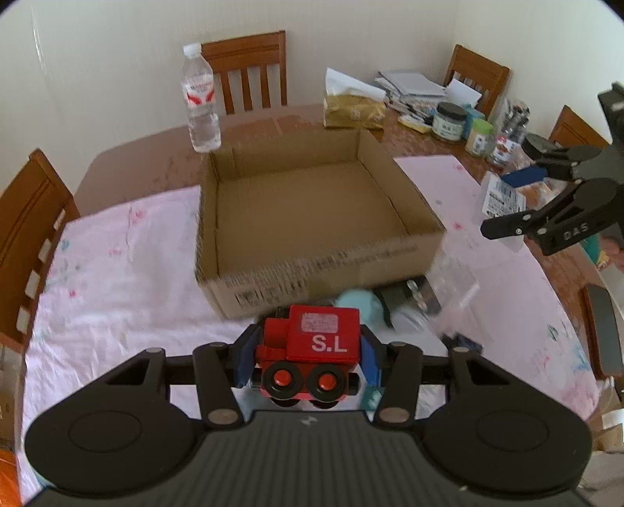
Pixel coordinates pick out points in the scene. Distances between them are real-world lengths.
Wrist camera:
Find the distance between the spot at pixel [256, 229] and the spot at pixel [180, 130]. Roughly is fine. 430 millimeters
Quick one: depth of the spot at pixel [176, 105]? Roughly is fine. 1093 millimeters
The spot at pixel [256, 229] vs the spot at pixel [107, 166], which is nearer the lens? the spot at pixel [256, 229]
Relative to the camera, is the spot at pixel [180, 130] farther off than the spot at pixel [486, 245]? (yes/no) yes
